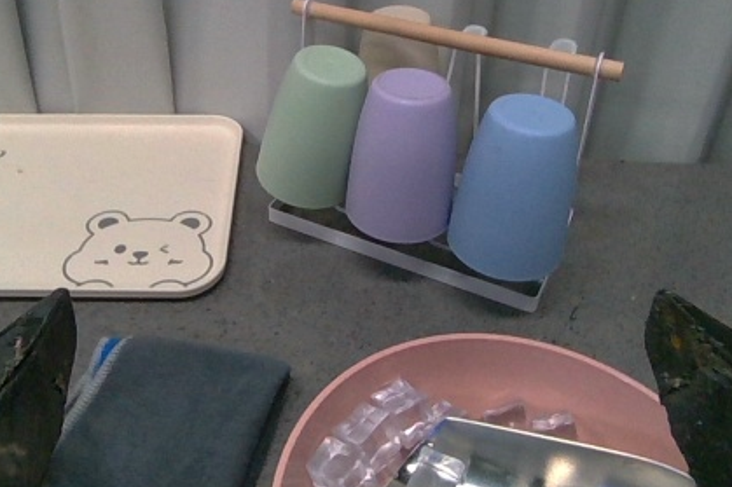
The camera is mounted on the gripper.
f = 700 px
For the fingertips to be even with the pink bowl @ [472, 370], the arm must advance 17.2 cm.
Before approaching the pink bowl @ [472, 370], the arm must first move 8.4 cm to the right and 20.1 cm down.
